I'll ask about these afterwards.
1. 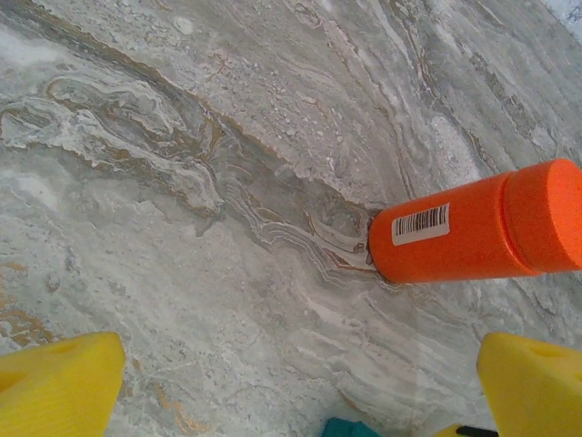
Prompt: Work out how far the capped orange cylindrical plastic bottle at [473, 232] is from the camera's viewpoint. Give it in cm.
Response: Close to 17.1 centimetres.

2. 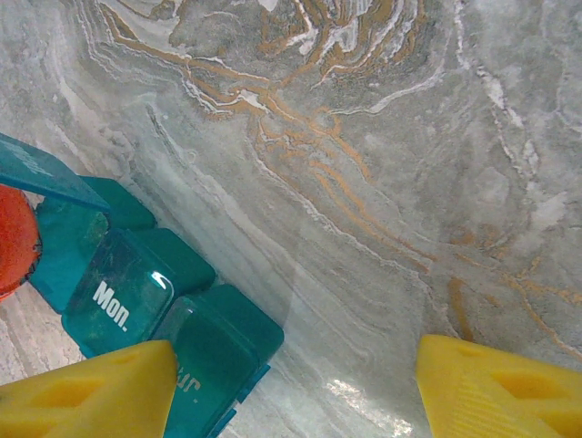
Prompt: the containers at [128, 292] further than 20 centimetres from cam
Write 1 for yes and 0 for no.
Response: 0

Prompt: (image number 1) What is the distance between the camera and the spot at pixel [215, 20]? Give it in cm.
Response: Maybe 20.7 centimetres.

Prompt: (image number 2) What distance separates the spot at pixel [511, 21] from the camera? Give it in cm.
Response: The spot at pixel [511, 21] sits about 8.5 centimetres away.

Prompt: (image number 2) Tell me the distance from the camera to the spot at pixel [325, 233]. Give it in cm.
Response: Maybe 10.3 centimetres.

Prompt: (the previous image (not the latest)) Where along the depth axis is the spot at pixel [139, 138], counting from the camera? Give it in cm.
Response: I'd say 17.1 centimetres.

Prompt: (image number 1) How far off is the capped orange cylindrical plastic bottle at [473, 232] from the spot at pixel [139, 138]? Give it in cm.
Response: 16.7 centimetres or so.

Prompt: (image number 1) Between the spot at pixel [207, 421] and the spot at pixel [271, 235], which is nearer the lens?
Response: It's the spot at pixel [207, 421].

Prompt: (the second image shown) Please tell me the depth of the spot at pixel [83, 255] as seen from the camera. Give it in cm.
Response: Depth: 10.4 centimetres.

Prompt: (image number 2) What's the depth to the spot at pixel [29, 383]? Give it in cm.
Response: 6.8 centimetres or so.

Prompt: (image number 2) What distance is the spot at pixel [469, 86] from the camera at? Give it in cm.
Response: 8.9 centimetres or so.

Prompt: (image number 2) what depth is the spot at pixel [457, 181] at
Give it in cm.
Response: 9.0 centimetres.

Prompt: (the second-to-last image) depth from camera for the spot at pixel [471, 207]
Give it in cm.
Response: I'd say 17.4 centimetres.

